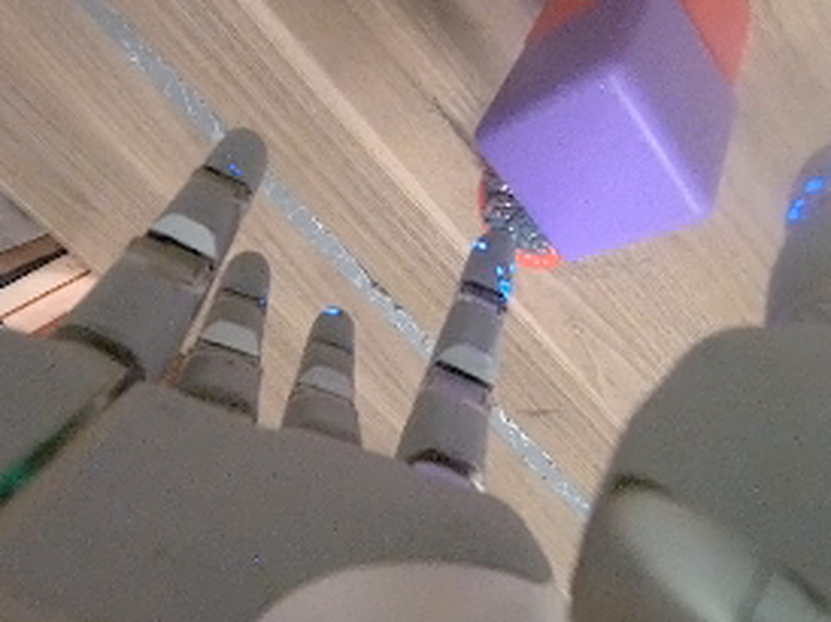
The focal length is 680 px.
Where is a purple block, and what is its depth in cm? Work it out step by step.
Location: (605, 125)
Edges: (520, 195), (715, 66)
Size in pixels = √((715 - 520)² + (195 - 66)²) = 234 px
Actual size ≈ 5.0 cm
Depth = focal length × actual size / size in pixels = 680 × 5.0 / 234 = 14.5 cm
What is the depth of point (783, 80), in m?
0.201
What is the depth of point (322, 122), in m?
0.300
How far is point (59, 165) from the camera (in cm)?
43.6
